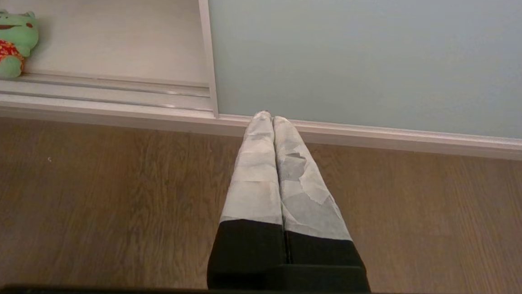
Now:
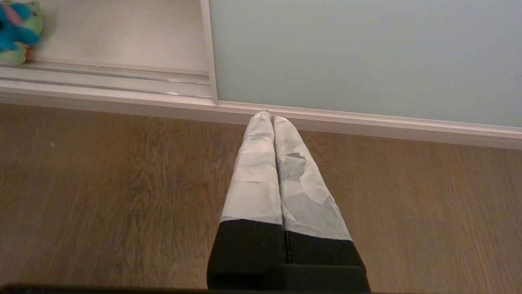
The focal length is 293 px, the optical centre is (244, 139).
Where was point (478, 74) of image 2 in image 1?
[486, 88]
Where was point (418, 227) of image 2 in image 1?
[424, 242]
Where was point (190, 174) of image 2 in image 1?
[191, 189]
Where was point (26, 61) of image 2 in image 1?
[21, 73]
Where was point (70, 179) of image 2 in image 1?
[68, 195]
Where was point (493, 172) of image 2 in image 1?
[499, 184]
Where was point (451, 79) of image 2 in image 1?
[458, 93]
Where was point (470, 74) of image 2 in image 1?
[478, 88]
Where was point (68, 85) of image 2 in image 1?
[65, 98]
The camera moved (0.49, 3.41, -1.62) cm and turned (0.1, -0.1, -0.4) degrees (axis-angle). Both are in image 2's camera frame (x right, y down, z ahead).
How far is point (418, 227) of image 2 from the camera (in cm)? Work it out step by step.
Match in image 1: (424, 242)
Lens distortion: small
Corrected for the turn = (424, 242) rotated by (-0.1, 0.1, 0.4) degrees = (424, 244)
Disparity in y = 244 - 227 = 17 px
Pixels from centre = 244 - 139 = 105 px
Depth = (focal length * move down - pixels from centre * move ahead) / disparity = (293 * 3.41 - 105 * (-1.62)) / 17 = (999.13 - (-170.1)) / 17 = 1169.23 / 17 = 68.8 cm
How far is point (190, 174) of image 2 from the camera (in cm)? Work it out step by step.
Match in image 1: (191, 189)
Lens distortion: small
Corrected for the turn = (191, 189) rotated by (-0.1, 0.1, 0.4) degrees = (191, 189)
Disparity in y = 189 - 174 = 15 px
Pixels from centre = 189 - 139 = 50 px
Depth = (focal length * move down - pixels from centre * move ahead) / disparity = (293 * 3.41 - 50 * (-1.62)) / 15 = (999.13 - (-81)) / 15 = 1080.13 / 15 = 72.0 cm
